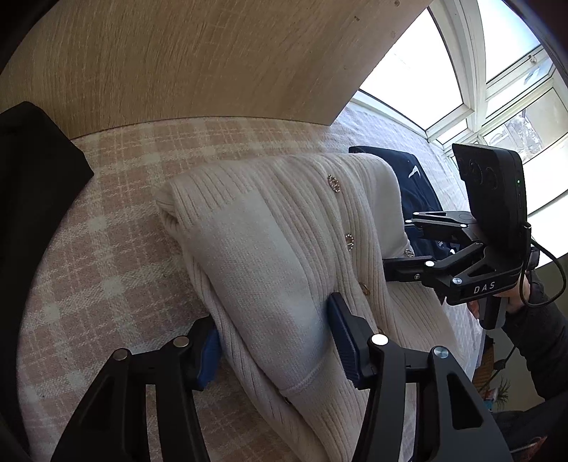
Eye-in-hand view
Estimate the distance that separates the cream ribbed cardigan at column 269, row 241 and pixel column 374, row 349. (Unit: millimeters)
60
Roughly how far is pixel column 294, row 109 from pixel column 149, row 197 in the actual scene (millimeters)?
194
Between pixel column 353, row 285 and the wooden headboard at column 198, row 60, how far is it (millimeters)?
198
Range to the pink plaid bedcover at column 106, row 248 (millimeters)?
96
